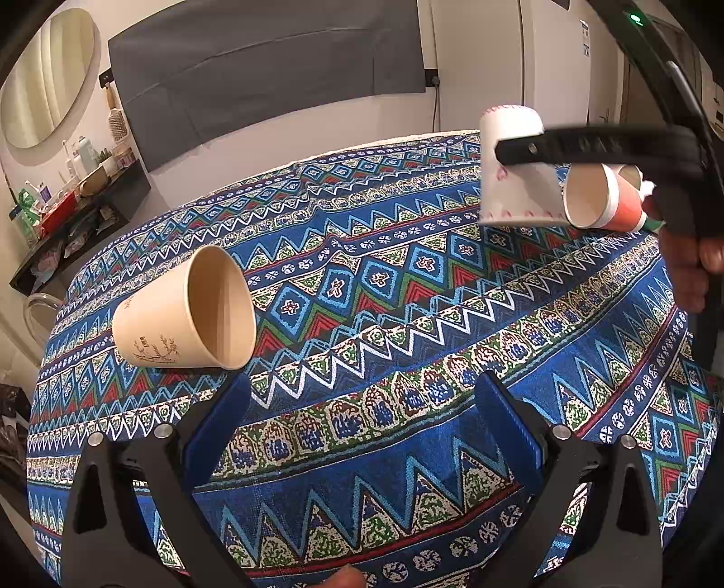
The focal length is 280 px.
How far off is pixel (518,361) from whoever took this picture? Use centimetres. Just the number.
13.7
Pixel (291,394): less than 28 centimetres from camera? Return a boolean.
true
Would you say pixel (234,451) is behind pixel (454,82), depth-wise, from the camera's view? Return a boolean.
false
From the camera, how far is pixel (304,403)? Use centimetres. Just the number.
13.6
